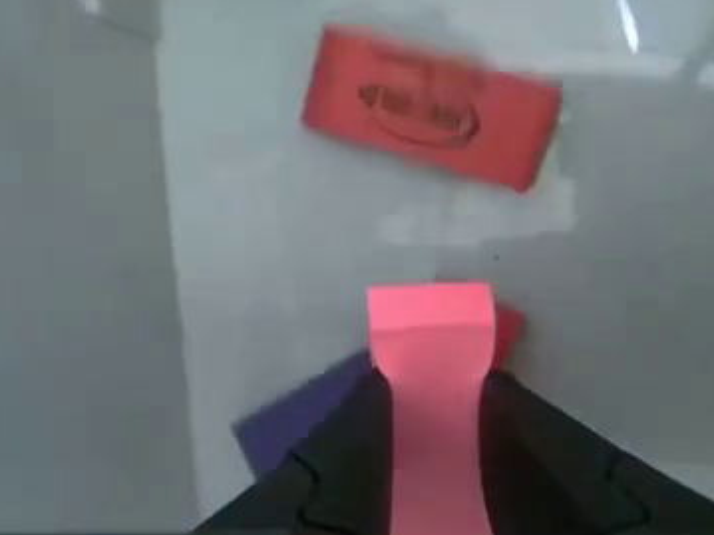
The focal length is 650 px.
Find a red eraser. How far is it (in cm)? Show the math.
Pixel: (430, 110)
Opposite edges: (314, 75), (547, 140)
Apparent span = √((547 − 314)² + (140 − 75)²) = 242 px
True span ≈ 4.8 cm
Depth = focal length × true span ÷ apparent span = 650 × 4.8 ÷ 242 = 12.9 cm
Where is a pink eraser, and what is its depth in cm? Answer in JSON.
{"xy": [432, 406], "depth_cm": 10.1}
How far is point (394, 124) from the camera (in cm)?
12.6
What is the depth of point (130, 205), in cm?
13.7
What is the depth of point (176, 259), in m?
0.148
